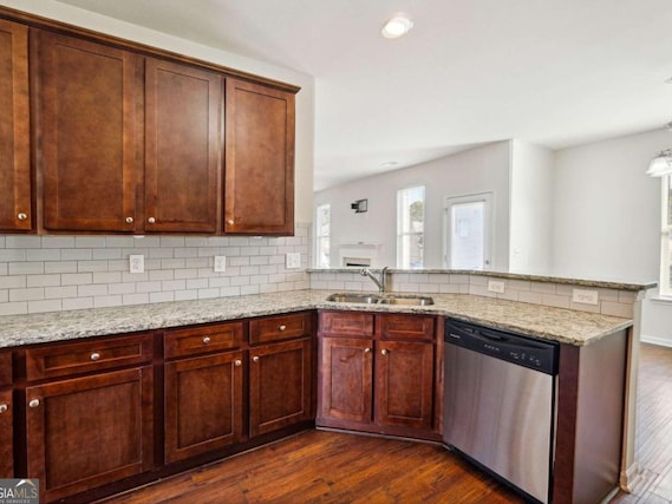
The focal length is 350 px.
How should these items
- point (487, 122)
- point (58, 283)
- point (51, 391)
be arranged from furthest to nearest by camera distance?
1. point (487, 122)
2. point (58, 283)
3. point (51, 391)

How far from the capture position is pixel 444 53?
2498 millimetres

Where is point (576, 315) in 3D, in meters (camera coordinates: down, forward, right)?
(0.35, 1.92, 1.33)

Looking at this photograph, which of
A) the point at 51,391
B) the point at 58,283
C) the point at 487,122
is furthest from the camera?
the point at 487,122

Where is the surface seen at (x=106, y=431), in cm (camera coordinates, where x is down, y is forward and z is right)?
(88, 173, -112)

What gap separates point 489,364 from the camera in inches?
72.9

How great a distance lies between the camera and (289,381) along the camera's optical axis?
226 cm

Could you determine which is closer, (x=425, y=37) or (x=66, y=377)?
(x=66, y=377)

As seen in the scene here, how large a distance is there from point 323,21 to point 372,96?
3.91 ft

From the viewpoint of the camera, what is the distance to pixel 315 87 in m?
3.08

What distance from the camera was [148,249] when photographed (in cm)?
229

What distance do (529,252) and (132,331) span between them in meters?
4.88

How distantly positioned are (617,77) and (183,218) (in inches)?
139

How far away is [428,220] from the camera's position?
5.94m

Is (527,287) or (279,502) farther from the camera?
(527,287)

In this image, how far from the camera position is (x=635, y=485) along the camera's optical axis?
1.85m

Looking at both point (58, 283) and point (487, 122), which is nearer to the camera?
point (58, 283)

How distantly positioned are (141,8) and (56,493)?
8.38 feet

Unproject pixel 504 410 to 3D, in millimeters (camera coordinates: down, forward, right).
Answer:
(808, 1781, 863)

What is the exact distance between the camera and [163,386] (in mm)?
1852

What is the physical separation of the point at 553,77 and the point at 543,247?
115 inches

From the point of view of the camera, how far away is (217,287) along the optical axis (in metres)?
2.54

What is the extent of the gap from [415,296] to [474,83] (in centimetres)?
190
